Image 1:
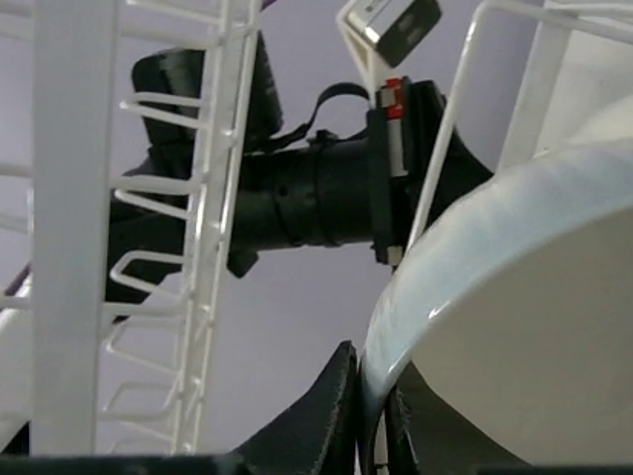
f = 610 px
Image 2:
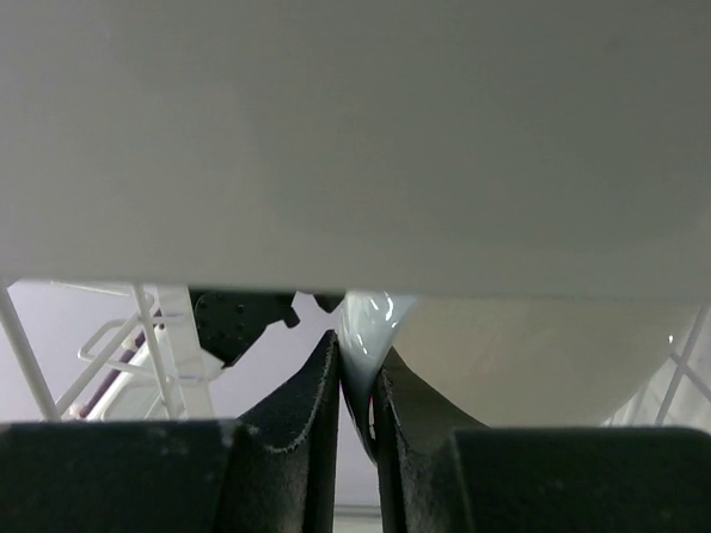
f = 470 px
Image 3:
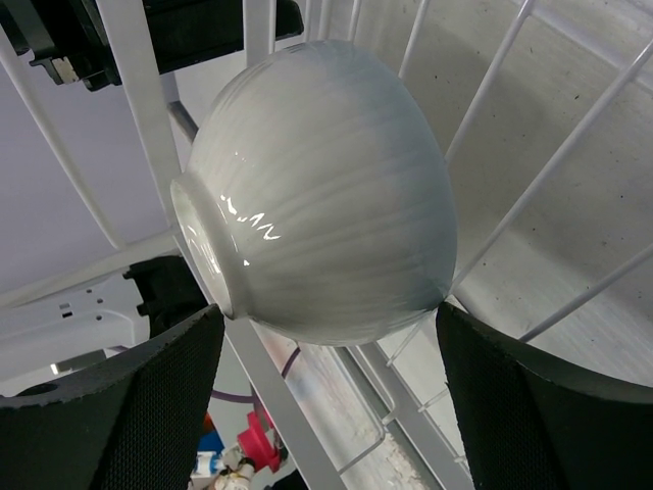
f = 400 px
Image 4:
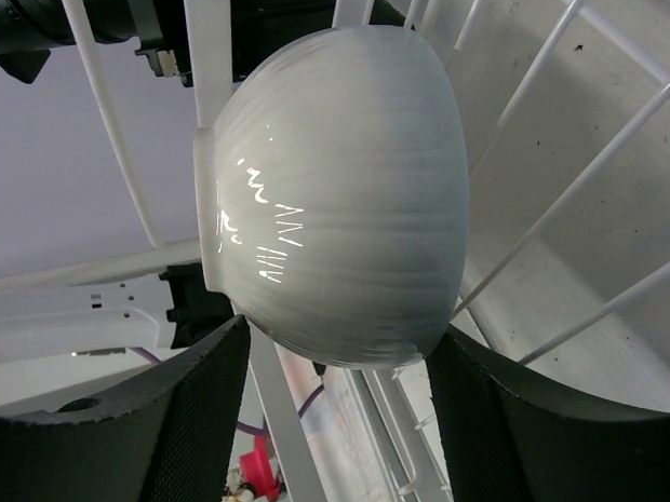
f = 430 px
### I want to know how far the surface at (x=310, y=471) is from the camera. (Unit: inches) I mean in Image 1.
about 3 inches

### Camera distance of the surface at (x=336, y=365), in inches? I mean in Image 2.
about 5 inches

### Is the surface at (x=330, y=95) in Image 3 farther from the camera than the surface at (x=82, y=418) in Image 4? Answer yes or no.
yes

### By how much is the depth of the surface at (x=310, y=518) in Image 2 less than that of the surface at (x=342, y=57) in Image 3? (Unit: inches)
2 inches

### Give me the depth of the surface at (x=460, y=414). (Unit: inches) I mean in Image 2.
about 3 inches

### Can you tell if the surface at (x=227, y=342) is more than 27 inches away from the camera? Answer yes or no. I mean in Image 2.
no

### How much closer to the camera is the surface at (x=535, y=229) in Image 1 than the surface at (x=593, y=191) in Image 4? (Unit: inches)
1 inch

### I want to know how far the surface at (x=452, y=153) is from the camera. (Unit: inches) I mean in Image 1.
about 12 inches

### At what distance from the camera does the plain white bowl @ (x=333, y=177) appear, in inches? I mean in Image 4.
about 4 inches

